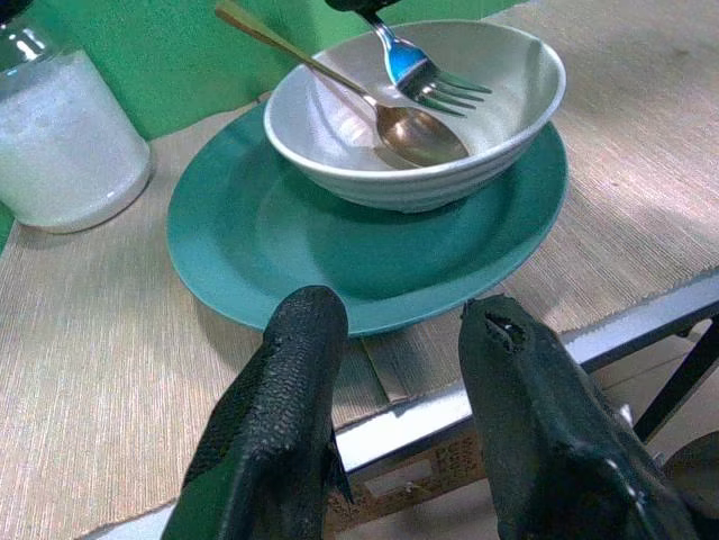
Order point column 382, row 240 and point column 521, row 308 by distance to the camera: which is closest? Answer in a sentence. Point column 521, row 308 is nearer the lens.
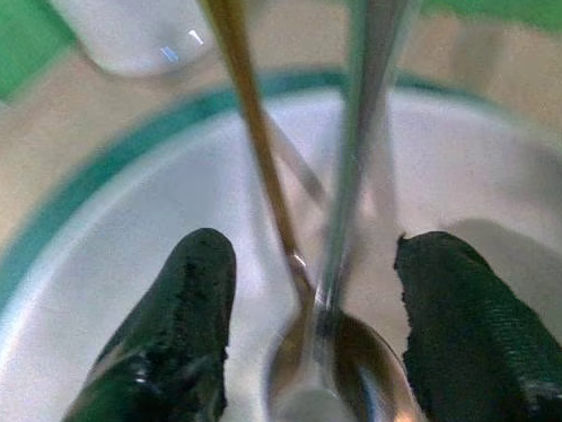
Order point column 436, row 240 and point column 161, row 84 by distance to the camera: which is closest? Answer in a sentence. Point column 436, row 240 is nearer the lens.
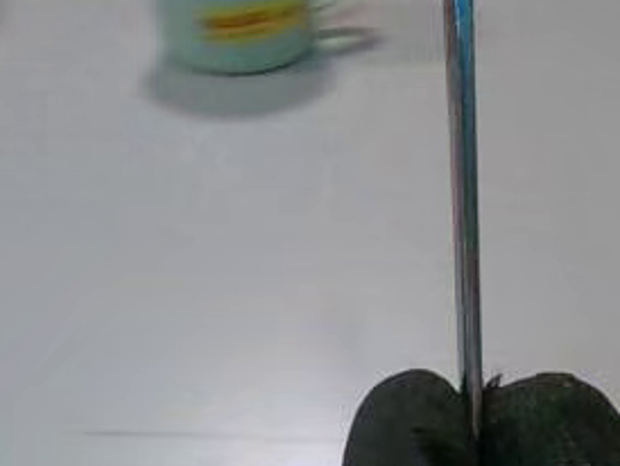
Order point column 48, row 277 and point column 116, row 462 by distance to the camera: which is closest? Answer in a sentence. Point column 116, row 462 is nearer the lens.
